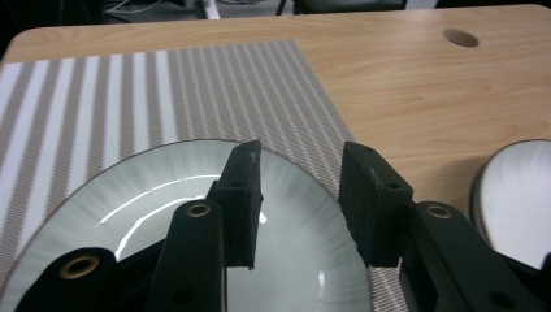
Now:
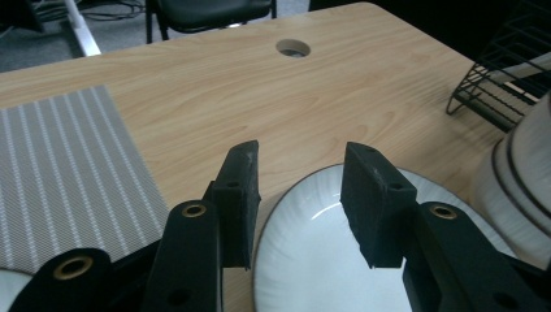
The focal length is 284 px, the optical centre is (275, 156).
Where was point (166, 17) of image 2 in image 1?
[303, 3]
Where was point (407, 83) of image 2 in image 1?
out of view
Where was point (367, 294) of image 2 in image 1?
out of view
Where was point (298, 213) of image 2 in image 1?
[500, 175]
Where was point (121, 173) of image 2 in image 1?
[317, 111]
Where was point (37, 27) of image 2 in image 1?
[179, 3]
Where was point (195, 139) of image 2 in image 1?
[376, 98]
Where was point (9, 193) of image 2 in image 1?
[236, 105]
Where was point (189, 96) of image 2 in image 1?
[366, 62]
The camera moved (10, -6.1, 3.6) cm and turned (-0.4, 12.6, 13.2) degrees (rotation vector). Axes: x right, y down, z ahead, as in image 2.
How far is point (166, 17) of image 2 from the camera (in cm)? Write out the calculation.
Match in image 1: (303, 3)
Lens distortion: small
With the camera's turn undone = (303, 3) rotated by (0.4, -12.6, -13.2) degrees = (204, 3)
Shift in x = 204 - 166 = 38 px
Pixels from centre = 204 - 275 = -71 px
Depth = (focal length × move right - pixels from centre × move ahead) / shift = (284 × 10 - (-71) × 3.6) / 38 = (2840 - (-255.6)) / 38 = 3095.6 / 38 = 81.5 cm
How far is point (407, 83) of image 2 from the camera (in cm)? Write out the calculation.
Match in image 1: out of view, so can't triangulate
Estimated depth ≈ 37.7 cm
